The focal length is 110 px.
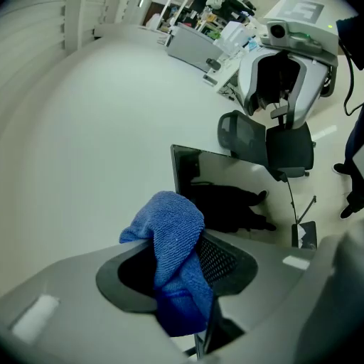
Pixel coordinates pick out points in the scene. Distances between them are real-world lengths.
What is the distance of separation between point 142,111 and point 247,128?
35.08 inches

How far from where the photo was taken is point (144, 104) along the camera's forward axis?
636 millimetres

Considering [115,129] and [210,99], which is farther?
[210,99]

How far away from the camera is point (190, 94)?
906 millimetres

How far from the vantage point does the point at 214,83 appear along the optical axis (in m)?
1.157

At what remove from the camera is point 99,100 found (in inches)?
18.95

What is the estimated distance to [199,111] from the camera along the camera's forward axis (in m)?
0.879

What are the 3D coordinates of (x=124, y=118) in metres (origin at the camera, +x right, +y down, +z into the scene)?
(-0.348, -0.390, 0.548)

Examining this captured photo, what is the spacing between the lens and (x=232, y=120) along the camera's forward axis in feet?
2.508

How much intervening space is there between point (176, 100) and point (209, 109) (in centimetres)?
36.8

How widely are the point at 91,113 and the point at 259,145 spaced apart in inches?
53.15

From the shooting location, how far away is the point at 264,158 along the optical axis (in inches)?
34.68

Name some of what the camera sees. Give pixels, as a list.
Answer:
- blue cloth (166, 220)

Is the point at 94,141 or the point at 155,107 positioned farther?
the point at 155,107

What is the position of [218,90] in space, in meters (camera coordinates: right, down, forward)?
(0.522, -1.247, 1.168)

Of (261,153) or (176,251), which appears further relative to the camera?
(261,153)

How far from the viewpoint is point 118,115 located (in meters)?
0.532

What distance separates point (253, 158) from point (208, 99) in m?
0.815
